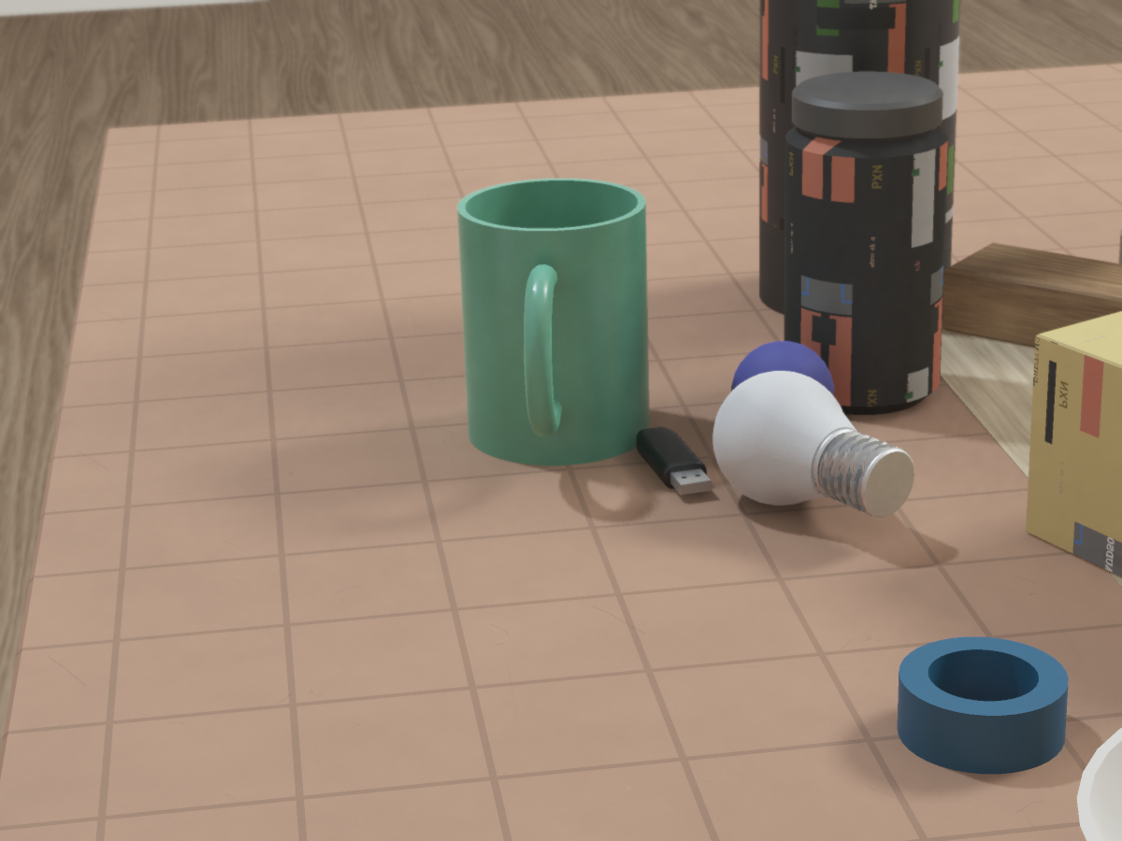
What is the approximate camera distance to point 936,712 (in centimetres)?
64.1

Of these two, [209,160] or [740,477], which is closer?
[740,477]

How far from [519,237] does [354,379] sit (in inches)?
6.08

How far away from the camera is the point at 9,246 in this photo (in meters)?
3.397

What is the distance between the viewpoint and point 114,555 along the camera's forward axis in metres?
0.799

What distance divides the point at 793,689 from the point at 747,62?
12.519 feet

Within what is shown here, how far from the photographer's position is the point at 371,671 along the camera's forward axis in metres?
0.711

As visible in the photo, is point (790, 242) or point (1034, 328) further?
point (1034, 328)

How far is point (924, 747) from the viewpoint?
64.9cm

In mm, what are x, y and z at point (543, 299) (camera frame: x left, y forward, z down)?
(6, 811, -44)

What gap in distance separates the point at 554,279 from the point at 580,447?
72 mm

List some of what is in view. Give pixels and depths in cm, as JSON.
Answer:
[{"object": "mug", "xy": [554, 320], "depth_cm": 84.2}, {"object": "jar", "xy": [868, 235], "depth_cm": 86.9}]

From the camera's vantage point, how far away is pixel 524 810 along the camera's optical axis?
63.1 cm

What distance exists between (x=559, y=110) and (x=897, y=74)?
0.517 metres

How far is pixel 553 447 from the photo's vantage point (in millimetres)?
861

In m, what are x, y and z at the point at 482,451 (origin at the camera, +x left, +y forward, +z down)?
(0.031, 0.878, 0.012)

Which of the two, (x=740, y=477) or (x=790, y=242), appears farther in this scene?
(x=790, y=242)

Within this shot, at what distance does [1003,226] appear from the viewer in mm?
1138
